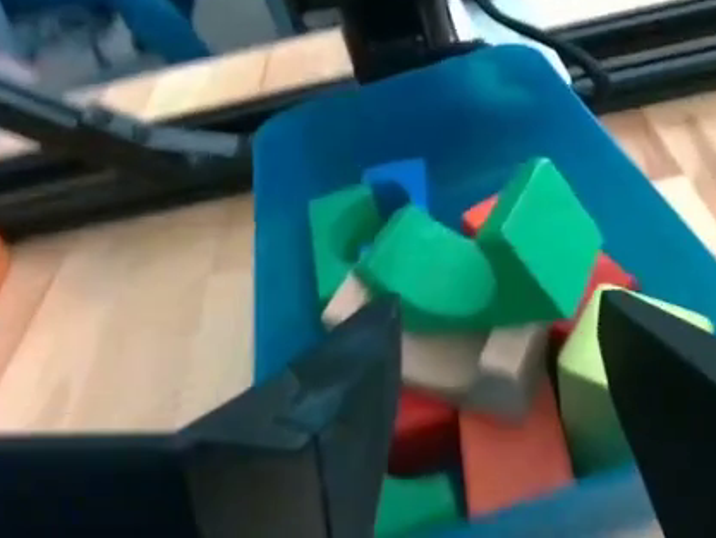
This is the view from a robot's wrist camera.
Operator: Is the blue rectangular plastic tray at (294, 213) to the gripper's left or to its right?
Robot: Looks like left.
Operator: Measured only along the gripper's pointing direction, how far away from the fingertips is the blue rectangular plastic tray at (294, 213) in millimetres?
Robot: 124 mm forward.
